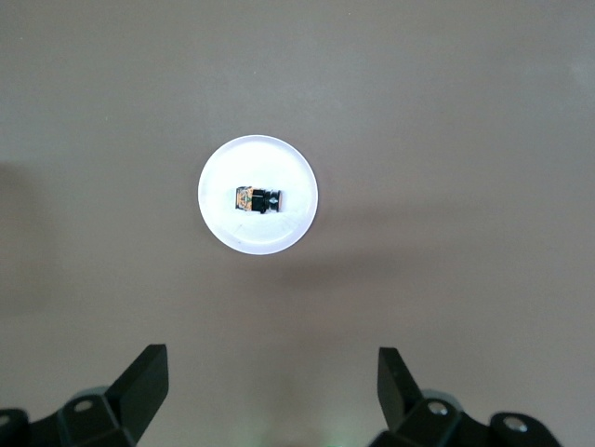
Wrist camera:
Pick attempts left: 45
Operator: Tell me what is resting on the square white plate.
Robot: The plate is round rather than square, and a small black, orange and clear item rests on it.
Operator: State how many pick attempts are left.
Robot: 45 pick attempts
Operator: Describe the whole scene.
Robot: A round white plate sits on a plain greyish-brown surface, with a small black, orange and clear item lying on it. Two black gripper fingers reach in from the bottom left and bottom right corners. Soft shadows fall across the otherwise empty surface.
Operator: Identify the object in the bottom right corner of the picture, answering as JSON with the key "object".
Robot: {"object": "black gripper finger"}
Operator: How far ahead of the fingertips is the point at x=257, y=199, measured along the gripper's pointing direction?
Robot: 15.3 in
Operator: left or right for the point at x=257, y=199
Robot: left
